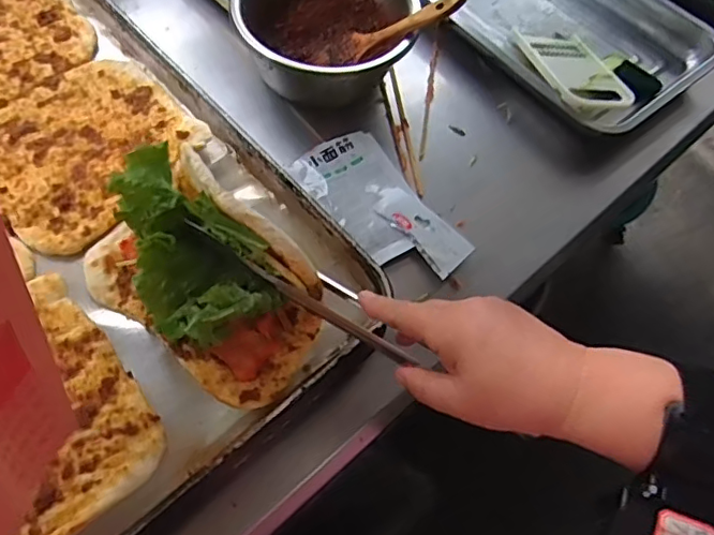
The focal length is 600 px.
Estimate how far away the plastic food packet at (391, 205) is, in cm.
59.9
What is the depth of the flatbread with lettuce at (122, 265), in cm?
44.3
